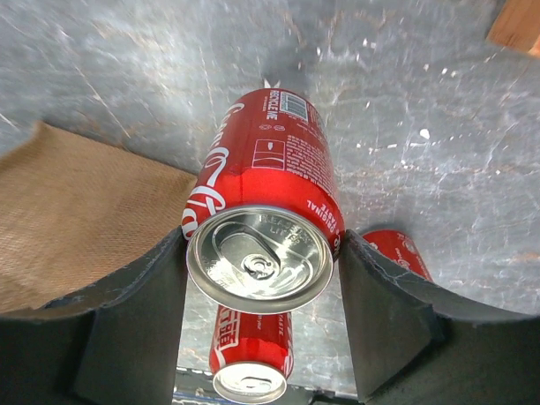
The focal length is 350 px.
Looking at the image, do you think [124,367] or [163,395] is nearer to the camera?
[124,367]

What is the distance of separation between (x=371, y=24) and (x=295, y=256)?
17.9cm

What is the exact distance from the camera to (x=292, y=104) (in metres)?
0.174

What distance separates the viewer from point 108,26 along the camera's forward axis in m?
0.229

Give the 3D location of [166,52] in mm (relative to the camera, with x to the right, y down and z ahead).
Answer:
(-72, -104, 237)

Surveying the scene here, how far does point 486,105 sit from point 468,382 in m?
0.255

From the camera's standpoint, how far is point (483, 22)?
22.3 cm

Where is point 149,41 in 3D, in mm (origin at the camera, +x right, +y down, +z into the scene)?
(-82, -110, 234)

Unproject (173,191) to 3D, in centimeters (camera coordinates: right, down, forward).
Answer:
(-7.8, -0.9, 27.7)

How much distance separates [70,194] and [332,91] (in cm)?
19.8

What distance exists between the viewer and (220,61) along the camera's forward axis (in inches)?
9.44

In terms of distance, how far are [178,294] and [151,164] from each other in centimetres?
17.9

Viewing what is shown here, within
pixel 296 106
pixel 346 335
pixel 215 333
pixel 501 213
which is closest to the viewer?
pixel 296 106

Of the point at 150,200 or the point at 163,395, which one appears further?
the point at 150,200

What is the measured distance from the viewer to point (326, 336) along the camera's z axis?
399mm

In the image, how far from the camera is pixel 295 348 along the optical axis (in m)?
0.412

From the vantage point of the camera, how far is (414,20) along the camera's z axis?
22.3 cm

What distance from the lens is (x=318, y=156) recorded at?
0.478 ft

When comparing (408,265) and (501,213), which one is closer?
(408,265)

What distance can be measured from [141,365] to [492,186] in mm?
303

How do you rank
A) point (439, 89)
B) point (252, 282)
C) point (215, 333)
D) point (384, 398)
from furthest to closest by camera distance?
point (215, 333) > point (439, 89) > point (252, 282) > point (384, 398)

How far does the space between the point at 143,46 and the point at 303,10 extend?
111 millimetres

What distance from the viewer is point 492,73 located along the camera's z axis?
240 millimetres
